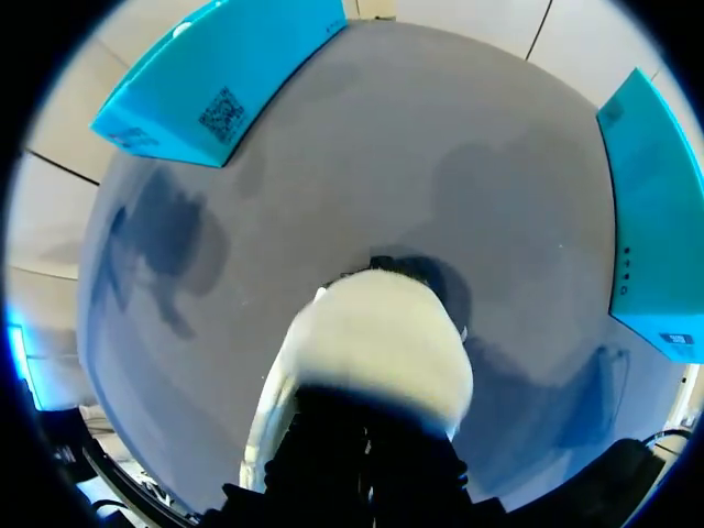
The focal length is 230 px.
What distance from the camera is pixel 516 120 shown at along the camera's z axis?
0.521 feet

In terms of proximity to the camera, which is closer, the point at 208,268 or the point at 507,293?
the point at 507,293

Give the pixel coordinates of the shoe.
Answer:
(380, 342)

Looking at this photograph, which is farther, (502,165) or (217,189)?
(217,189)

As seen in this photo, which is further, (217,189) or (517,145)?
(217,189)

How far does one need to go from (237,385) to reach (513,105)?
38.1 cm

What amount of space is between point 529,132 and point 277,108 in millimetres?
258

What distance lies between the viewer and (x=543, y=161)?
152 mm

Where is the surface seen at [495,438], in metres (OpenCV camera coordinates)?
(0.105, 0.138, 0.131)

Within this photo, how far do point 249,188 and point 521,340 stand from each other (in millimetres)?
254

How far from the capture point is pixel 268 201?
0.562ft

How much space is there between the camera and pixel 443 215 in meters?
0.16

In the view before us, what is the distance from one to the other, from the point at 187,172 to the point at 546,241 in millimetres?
367

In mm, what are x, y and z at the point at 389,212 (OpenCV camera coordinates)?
(16, -41, 160)

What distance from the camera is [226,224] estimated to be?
0.571 feet

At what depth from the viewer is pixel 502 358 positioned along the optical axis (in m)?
0.14

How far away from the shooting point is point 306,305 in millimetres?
159

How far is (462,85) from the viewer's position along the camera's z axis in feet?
0.55
